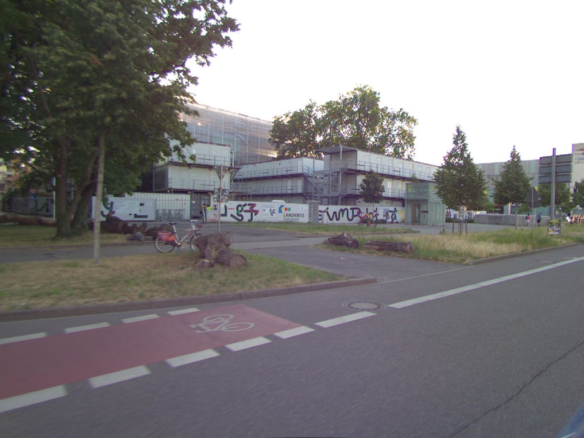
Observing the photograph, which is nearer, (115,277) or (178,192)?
(115,277)

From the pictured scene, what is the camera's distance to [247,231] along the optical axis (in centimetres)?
2046

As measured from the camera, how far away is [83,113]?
7.84 meters

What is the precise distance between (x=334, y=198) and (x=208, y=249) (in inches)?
1426

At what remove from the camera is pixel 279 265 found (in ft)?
30.9

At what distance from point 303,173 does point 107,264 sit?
46.1 meters

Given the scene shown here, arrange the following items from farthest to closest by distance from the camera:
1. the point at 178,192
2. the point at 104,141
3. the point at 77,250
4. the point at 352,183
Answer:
the point at 352,183, the point at 178,192, the point at 77,250, the point at 104,141

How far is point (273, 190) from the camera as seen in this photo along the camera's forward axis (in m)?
60.0

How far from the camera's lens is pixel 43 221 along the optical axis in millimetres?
23219

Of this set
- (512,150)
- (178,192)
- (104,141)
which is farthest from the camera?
(178,192)

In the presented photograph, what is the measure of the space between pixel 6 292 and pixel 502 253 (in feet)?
46.1

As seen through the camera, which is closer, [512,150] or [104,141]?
[104,141]

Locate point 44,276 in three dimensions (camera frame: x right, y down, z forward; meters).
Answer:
(-5.10, 1.14, 7.76)

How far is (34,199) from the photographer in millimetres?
40743

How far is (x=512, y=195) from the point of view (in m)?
25.9

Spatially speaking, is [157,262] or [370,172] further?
[370,172]

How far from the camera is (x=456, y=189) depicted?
20303 millimetres

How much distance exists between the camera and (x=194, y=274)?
8.24 meters

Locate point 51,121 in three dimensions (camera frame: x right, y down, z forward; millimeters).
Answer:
(-5658, -2208, 8800)

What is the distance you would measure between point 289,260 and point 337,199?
114 feet

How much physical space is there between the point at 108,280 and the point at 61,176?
926cm

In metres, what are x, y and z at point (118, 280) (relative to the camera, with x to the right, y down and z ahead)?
(-3.44, 1.17, 7.38)

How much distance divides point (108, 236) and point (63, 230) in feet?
5.38
